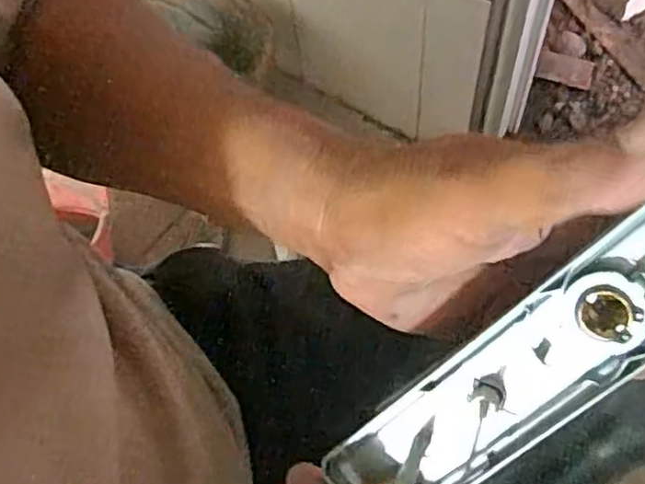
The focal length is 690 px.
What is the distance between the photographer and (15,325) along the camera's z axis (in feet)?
0.778

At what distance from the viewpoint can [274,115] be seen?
10.82 inches

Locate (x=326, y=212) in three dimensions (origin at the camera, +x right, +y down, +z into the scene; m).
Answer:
(0.002, -0.011, 0.248)

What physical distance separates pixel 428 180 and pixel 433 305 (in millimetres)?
75

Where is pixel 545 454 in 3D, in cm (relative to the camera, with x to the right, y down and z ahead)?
(13.6, 12.9, 41.0)

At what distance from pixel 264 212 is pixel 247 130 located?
33 mm

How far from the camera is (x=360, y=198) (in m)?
0.232

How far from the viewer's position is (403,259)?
226mm

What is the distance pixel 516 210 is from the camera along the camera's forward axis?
20.3 centimetres

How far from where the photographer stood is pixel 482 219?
20.8 cm

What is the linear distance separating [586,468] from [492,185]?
11.08 inches

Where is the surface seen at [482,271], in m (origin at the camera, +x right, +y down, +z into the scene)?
(0.061, 0.011, 0.260)

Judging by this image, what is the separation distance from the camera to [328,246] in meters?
0.259

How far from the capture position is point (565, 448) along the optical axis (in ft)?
1.345

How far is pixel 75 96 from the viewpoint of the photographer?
306mm
